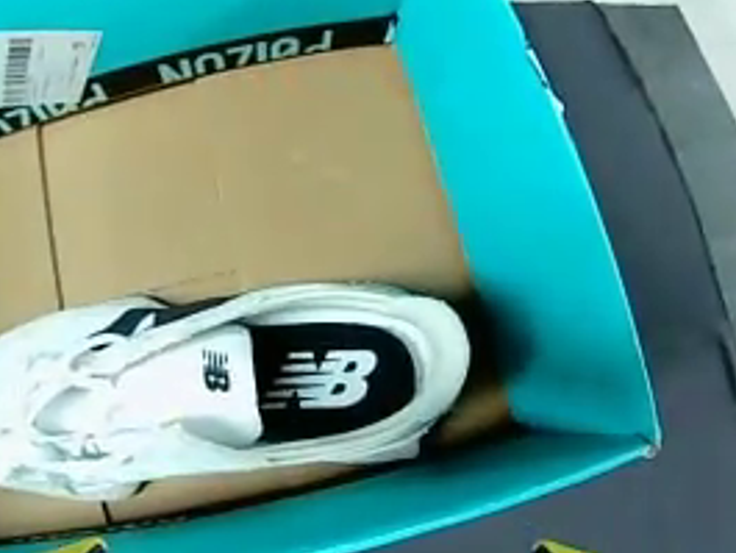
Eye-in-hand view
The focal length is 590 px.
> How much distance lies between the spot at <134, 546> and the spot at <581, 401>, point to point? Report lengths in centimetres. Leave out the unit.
21.8
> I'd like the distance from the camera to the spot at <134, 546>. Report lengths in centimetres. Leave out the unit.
23.5
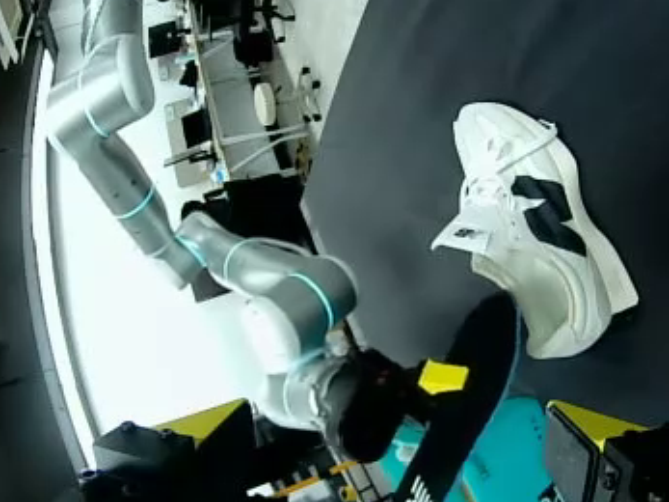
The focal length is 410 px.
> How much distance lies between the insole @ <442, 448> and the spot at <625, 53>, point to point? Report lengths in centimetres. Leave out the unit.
37.0
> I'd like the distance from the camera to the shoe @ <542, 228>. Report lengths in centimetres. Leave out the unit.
33.2
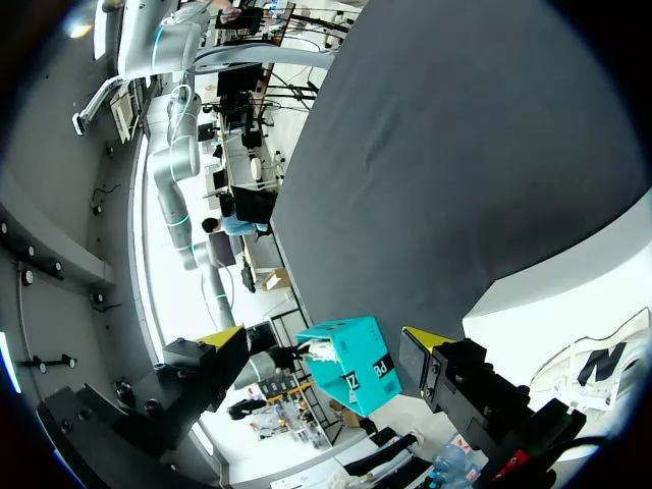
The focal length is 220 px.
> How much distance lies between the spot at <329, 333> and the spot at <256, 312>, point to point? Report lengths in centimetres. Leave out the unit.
290.3
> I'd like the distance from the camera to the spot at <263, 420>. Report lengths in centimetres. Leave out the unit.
253.6
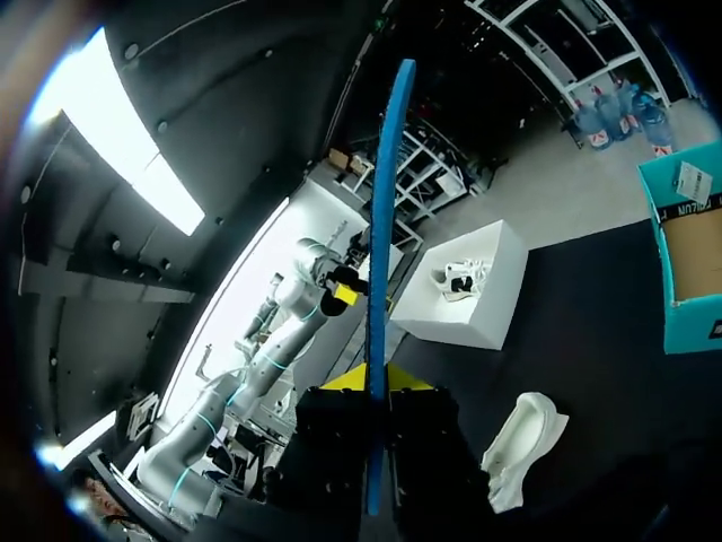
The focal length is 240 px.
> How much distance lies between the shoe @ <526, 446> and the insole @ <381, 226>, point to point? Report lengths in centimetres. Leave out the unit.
40.4
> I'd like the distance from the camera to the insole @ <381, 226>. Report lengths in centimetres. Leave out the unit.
8.2
